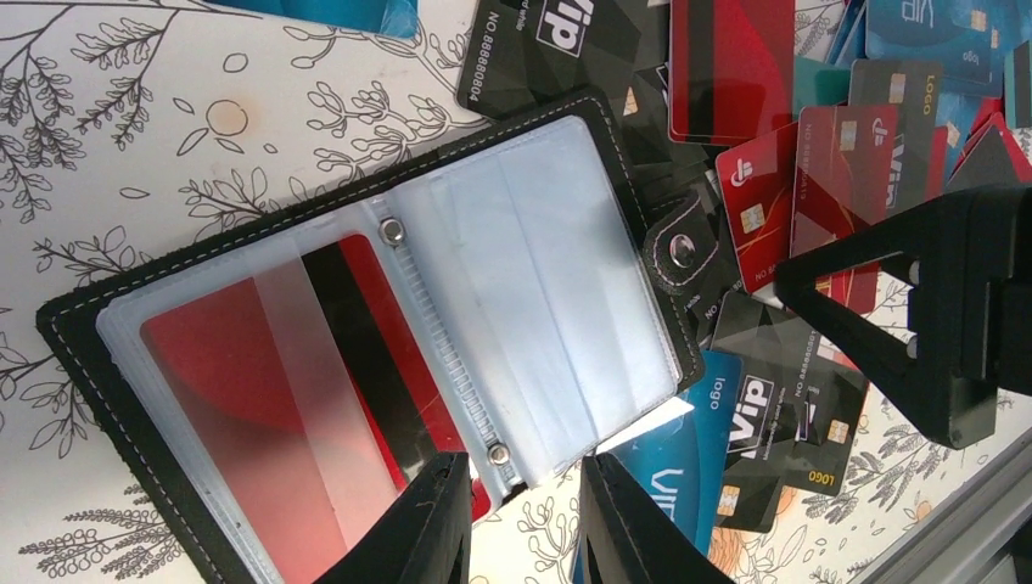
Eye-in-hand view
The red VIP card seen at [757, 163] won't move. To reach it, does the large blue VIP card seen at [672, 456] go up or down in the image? Up.
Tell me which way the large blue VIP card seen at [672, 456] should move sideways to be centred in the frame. Left.
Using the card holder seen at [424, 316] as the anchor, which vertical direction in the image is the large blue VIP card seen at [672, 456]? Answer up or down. Down.
